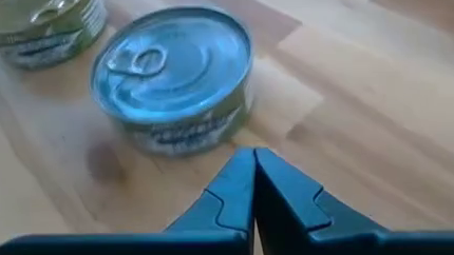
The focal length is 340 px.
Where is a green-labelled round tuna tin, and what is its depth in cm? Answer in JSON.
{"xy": [171, 90], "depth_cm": 16.3}
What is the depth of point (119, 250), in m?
0.035
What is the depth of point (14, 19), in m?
0.232
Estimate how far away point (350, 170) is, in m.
0.158
